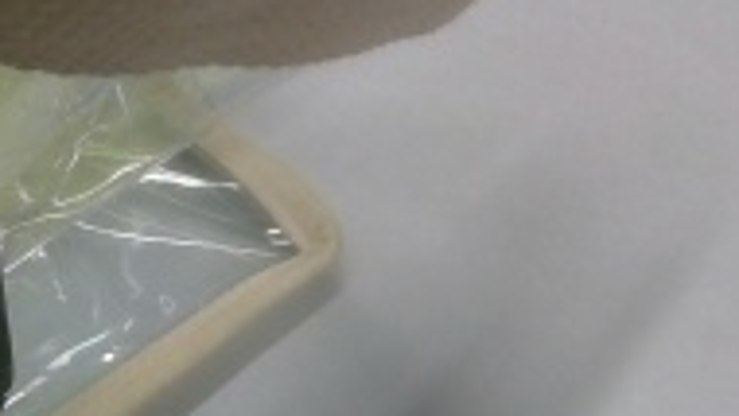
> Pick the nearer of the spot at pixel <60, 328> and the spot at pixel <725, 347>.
The spot at pixel <60, 328>
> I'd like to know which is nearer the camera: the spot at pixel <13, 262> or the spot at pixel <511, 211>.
The spot at pixel <13, 262>
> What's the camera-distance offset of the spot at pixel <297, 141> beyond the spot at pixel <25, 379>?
6.4 centimetres
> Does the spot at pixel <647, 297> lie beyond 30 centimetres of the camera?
No
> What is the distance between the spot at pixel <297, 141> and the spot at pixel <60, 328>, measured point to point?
8.1 centimetres
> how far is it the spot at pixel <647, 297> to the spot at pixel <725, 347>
2.0 centimetres
